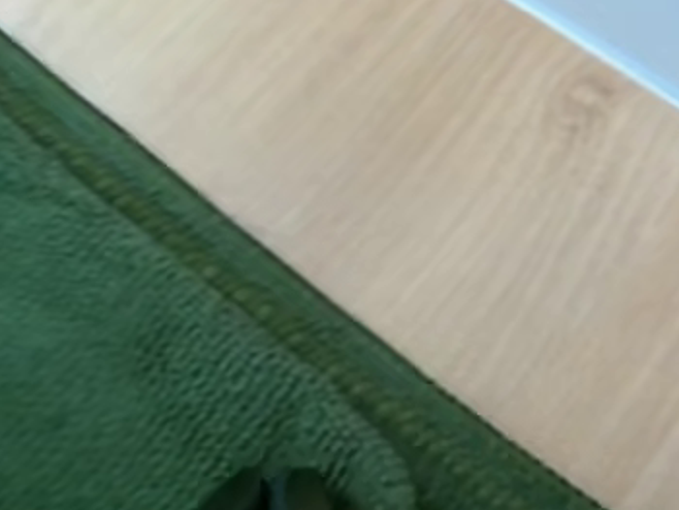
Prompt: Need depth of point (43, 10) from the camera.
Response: The range from the camera to point (43, 10) is 7.3 inches.

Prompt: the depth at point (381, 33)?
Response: The depth of point (381, 33) is 6.8 inches.

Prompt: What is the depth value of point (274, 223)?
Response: Point (274, 223) sits 6.2 inches from the camera.

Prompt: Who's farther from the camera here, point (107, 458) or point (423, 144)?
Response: Of point (107, 458) and point (423, 144), the one sitting further away is point (423, 144).

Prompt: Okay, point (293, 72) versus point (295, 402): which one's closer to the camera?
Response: Looking at point (293, 72) and point (295, 402), the camera sits closer to point (295, 402).

